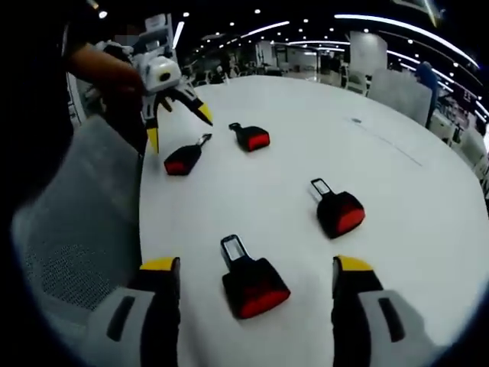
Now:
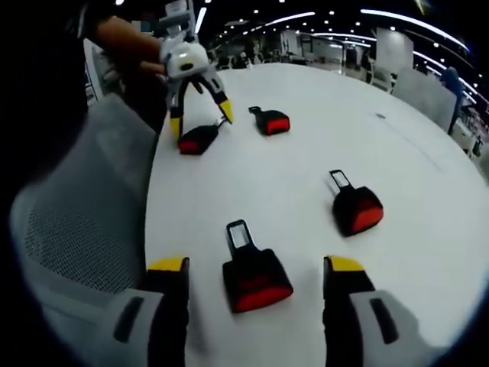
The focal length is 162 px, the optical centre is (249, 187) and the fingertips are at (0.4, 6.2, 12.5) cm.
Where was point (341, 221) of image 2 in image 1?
[325, 225]
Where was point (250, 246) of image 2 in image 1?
[245, 258]
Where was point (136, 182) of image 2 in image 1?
[124, 202]
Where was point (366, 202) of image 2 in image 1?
[347, 205]
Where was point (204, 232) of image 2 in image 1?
[199, 248]
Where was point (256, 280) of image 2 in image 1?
[256, 287]
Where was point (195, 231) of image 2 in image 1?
[190, 247]
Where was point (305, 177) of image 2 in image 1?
[288, 189]
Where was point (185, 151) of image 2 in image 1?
[171, 172]
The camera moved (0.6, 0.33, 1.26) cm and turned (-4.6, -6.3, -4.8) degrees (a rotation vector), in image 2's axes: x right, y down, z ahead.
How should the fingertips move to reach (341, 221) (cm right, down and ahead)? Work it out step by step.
Match in image 1: (325, 225)
Lens distortion: too large to triangulate
Depth ≈ 14.8 cm
Right of the camera ≈ 9.6 cm
Down from the camera ≈ 3.5 cm
From the fingertips = (right, down, depth) − fingertips = (9.6, 3.5, 14.8) − (0.4, 6.2, 12.5) = (9.2, -2.7, 2.3) cm
Between the fingers? no
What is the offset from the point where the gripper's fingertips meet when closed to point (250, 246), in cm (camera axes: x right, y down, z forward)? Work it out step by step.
Match in image 1: (245, 258)
Lens distortion: small
Corrected for the turn = (245, 258) rotated by (4.6, 6.3, 4.8) degrees = (257, 243)
Parallax in x = 257 − 250 = 7 px, too small to triangulate
Depth ≈ 14.0 cm
Right of the camera ≈ 0.0 cm
Down from the camera ≈ 5.3 cm
From the fingertips = (right, down, depth) − fingertips = (0.0, 5.3, 14.0) − (0.4, 6.2, 12.5) = (-0.4, -0.9, 1.5) cm
Between the fingers? maybe
